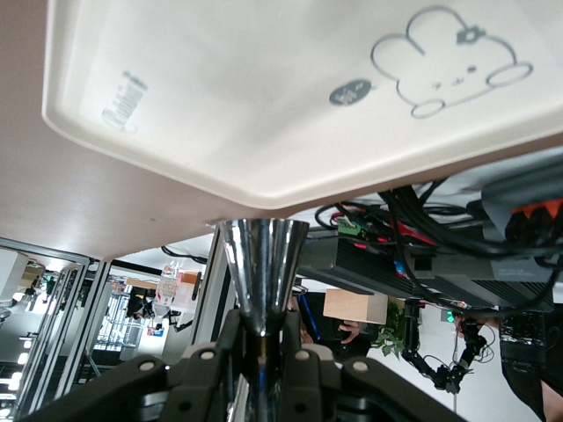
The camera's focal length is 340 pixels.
[request] What's the distance from my viewpoint to the tray at column 264, row 105, in centimetres?
[reply] 21.5
[request] For this image, determine the depth of point column 310, row 185. [centimetres]
[reply] 31.9
[request] dist the tray at column 264, row 105 to the jigger at column 262, row 264, in centimetres?
[reply] 11.4
[request] Is point column 420, row 91 nearer to the camera than the jigger at column 262, row 264, or the other way round?
[reply] jigger at column 262, row 264
